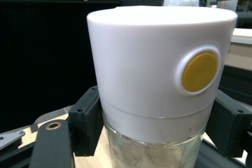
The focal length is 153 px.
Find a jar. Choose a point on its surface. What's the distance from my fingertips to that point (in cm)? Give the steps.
Where the fingertips would meet: at (149, 92), depth: about 11.2 cm
Jar: at (143, 63), depth: about 5.2 cm
Ahead = object depth - fingertip depth = 5.2 - 11.2 = -6.0 cm
Right of the fingertips: about -0.7 cm
Down from the fingertips: about -1.4 cm
Straight-line distance = sqrt(ahead^2 + right^2 + down^2) = sqrt((-6.0)^2 + (-0.7)^2 + (-1.4)^2) = 6.2 cm
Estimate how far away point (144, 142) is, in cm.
6.9
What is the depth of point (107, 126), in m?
0.08
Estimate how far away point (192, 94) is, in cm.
5.9
